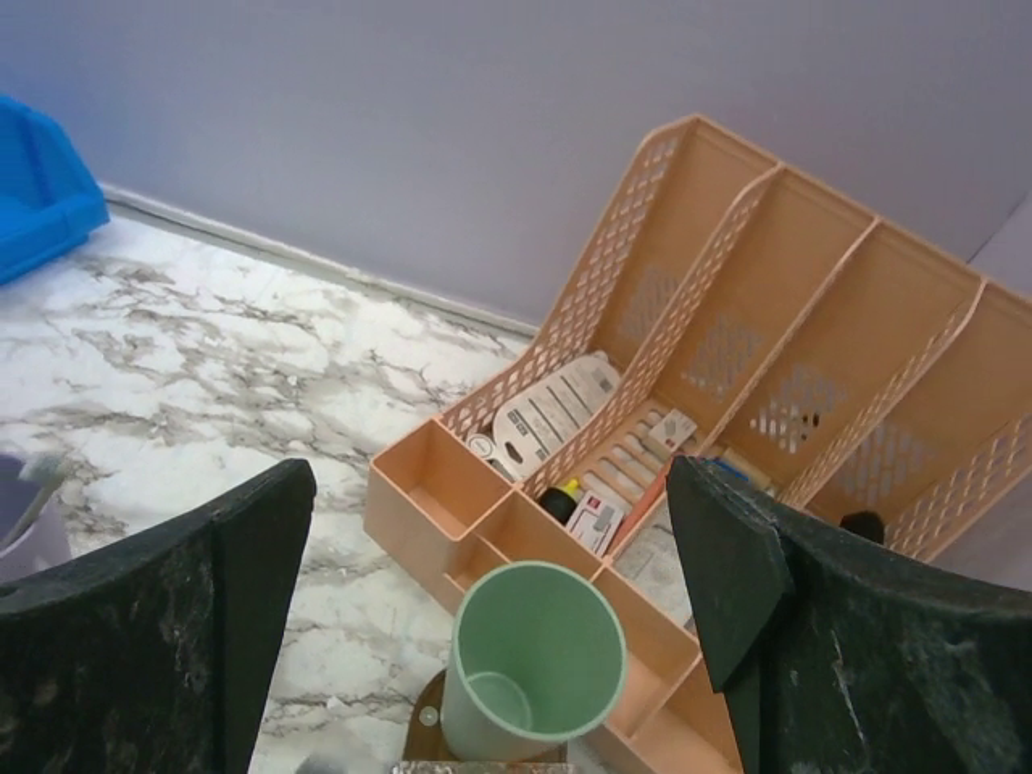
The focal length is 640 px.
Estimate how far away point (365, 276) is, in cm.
69.5
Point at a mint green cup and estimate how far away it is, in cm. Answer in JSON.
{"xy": [534, 653], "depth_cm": 38.3}
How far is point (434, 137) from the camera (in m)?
0.587
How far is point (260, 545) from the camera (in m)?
0.116
